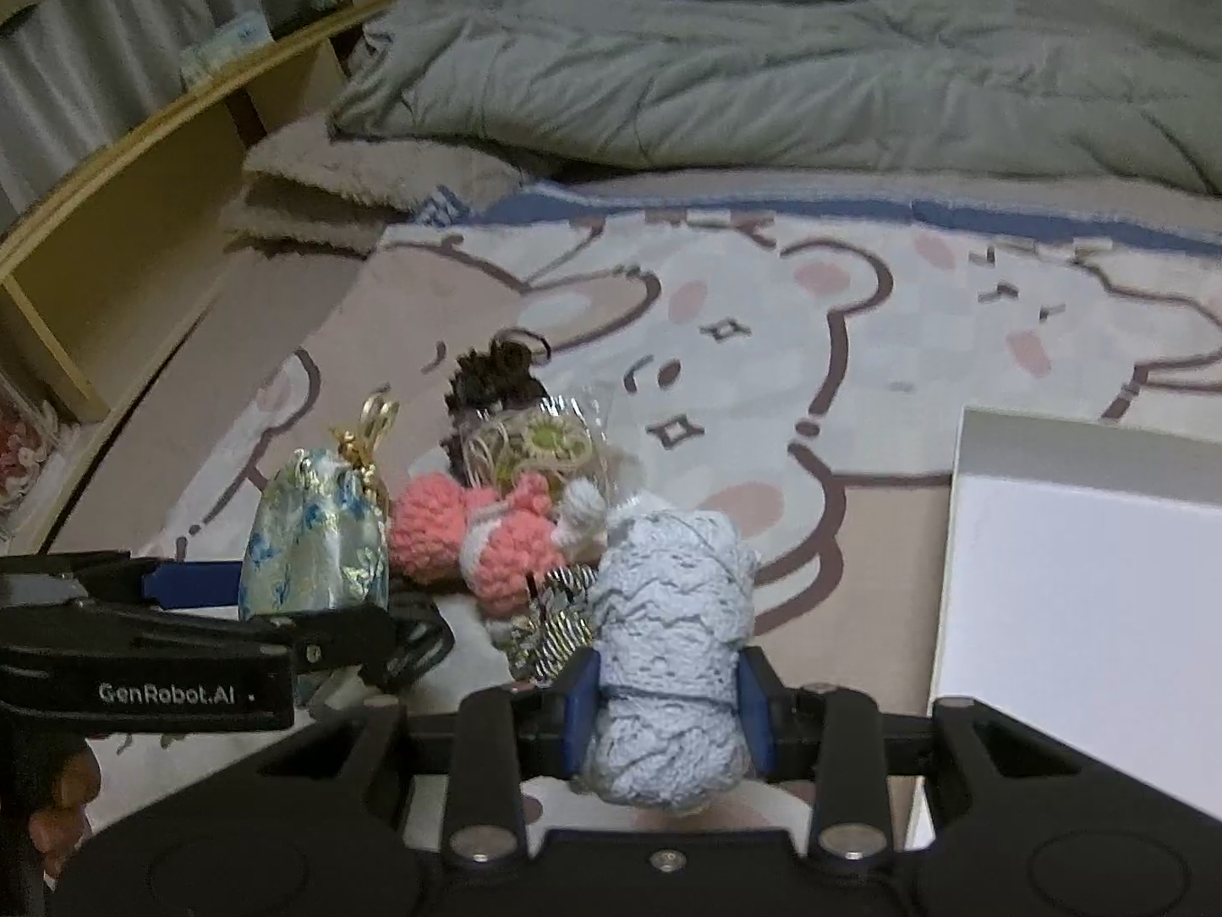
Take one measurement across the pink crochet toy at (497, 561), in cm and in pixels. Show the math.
Actual size: about 6.0 cm
Opposite edges: (497, 502), (497, 617)
Size in the image = 617 - 502 = 115 px
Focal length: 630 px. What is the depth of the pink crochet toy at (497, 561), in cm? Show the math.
Depth = focal length * actual size / size in the image = 630 * 6.0 / 115 = 32.9 cm
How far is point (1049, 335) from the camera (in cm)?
38.6
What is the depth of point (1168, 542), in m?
0.270
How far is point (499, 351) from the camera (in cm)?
37.4
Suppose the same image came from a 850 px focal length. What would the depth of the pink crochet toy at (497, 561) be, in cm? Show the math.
Depth = focal length * actual size / size in the image = 850 * 6.0 / 115 = 44.3 cm
